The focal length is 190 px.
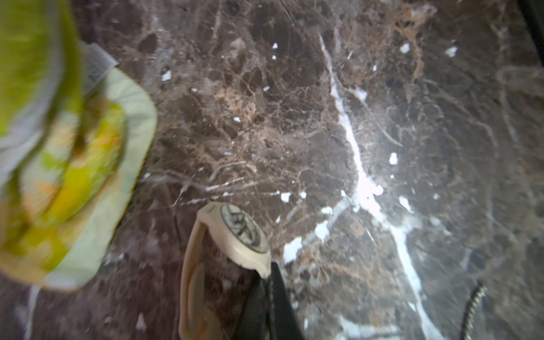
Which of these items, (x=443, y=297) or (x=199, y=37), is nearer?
(x=443, y=297)

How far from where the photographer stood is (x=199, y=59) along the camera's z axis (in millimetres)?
136

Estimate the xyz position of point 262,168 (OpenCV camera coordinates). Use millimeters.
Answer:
(-3, 2, 120)

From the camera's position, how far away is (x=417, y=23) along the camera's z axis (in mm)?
121

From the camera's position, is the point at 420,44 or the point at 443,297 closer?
the point at 443,297

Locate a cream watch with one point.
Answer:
(244, 236)

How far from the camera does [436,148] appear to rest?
110mm

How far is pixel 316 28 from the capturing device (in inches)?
5.08

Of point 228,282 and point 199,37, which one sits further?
point 199,37

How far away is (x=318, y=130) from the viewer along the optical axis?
11.9 cm

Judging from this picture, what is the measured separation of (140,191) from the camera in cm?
12.7

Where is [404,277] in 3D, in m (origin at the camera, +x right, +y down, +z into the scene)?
(0.074, 0.057, 0.103)

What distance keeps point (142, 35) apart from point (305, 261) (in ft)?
0.618

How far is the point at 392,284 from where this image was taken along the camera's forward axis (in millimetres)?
103

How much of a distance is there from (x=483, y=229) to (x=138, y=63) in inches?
9.35

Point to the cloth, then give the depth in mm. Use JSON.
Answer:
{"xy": [73, 176], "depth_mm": 103}

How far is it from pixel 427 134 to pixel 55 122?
0.200m

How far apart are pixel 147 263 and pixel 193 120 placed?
0.090m

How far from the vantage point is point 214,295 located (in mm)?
112
